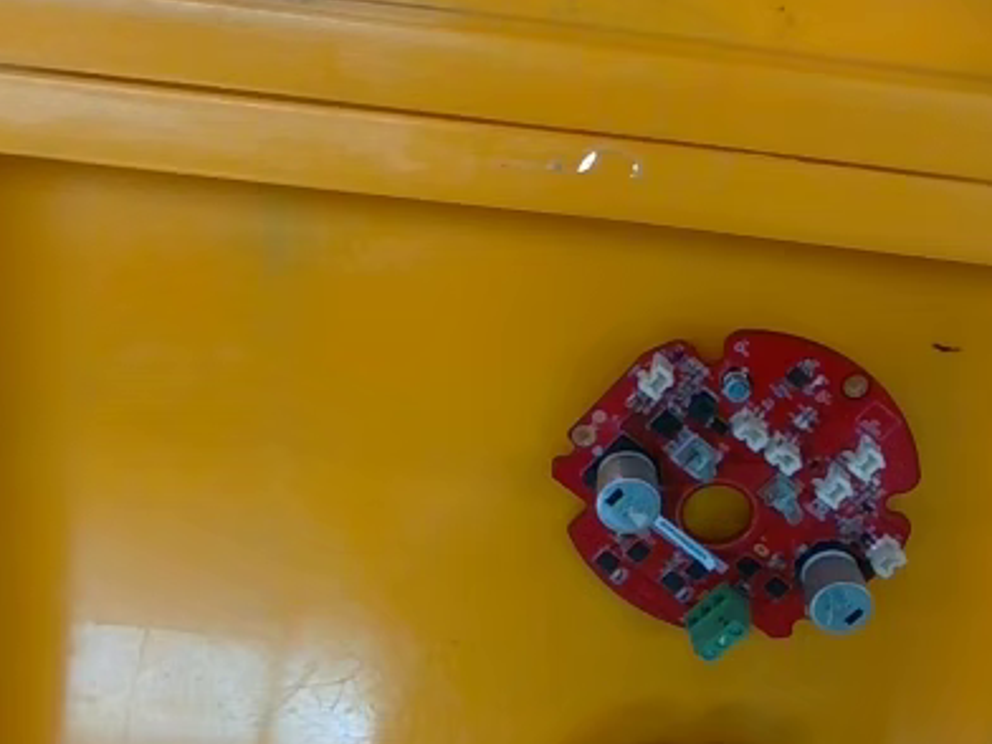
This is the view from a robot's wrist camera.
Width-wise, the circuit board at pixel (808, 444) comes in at 8.6 cm.
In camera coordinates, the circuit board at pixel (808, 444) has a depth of 25.6 cm.
